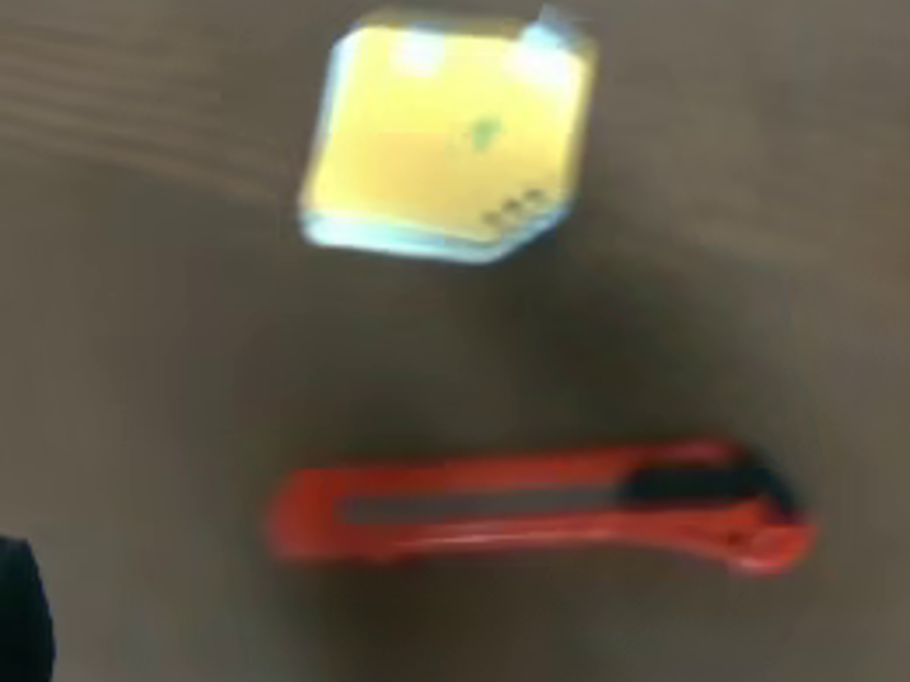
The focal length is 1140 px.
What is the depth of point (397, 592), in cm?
30.6
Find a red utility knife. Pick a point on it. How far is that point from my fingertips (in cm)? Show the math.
Where the fingertips would meet: at (557, 607), depth ≈ 9.5 cm
Red utility knife: at (691, 498), depth ≈ 31.7 cm
Ahead = object depth − fingertip depth = 31.7 − 9.5 = 22.2 cm
Right of the fingertips ≈ 3.5 cm
Down from the fingertips ≈ 4.8 cm
Distance = √(ahead² + right² + down²) = √(22.2² + 3.5² + 4.8²) = 23.0 cm
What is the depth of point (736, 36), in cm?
42.4
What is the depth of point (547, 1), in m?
0.424
